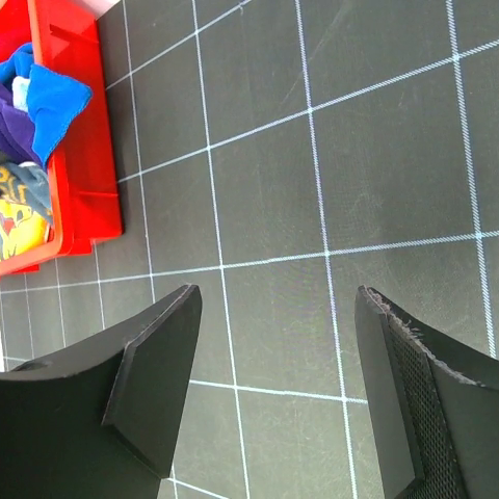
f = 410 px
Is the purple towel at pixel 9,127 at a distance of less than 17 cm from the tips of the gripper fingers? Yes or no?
no
